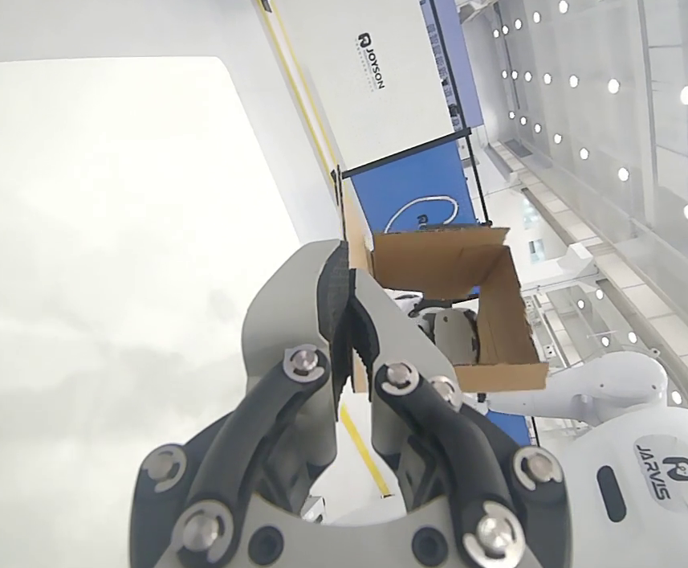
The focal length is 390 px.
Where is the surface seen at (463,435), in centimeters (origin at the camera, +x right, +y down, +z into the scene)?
(2.3, 2.9, 7.4)

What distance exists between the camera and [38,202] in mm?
333

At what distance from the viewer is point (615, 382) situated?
1.946 ft

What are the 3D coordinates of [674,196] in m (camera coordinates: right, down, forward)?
(4.457, -1.177, 4.855)

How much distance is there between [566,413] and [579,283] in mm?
6632

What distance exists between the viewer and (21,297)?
305mm

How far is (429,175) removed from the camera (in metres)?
3.225

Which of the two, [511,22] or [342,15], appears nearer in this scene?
[342,15]

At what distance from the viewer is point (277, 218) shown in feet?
2.609

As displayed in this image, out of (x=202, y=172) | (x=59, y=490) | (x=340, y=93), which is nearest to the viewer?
(x=59, y=490)

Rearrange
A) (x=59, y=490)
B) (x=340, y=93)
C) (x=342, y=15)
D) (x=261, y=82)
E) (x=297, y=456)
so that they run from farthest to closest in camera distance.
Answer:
1. (x=340, y=93)
2. (x=342, y=15)
3. (x=261, y=82)
4. (x=59, y=490)
5. (x=297, y=456)

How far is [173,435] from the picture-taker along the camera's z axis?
0.426 metres

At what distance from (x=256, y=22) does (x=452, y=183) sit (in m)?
1.917

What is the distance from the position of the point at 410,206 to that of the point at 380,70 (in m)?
1.126

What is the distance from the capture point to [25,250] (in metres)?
0.315

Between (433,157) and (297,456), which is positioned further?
(433,157)

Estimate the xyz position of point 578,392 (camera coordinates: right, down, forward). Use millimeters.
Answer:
(396, 184, 632)

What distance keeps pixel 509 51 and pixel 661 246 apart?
4.426 meters

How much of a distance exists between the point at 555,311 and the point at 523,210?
1963mm

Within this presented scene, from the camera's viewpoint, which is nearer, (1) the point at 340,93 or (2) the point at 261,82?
(2) the point at 261,82

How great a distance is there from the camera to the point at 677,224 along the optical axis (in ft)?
16.159

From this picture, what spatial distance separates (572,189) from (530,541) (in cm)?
826.4

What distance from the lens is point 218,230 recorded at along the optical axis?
59.0cm
